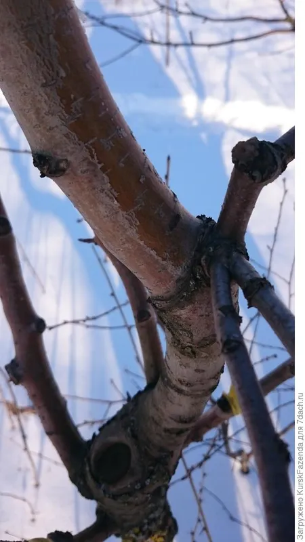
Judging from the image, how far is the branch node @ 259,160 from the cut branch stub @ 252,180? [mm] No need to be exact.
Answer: 21 millimeters
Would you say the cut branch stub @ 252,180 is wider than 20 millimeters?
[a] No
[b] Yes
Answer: b
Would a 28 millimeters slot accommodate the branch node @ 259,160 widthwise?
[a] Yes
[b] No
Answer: b
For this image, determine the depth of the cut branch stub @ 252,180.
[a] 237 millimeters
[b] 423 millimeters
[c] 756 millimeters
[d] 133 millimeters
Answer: c
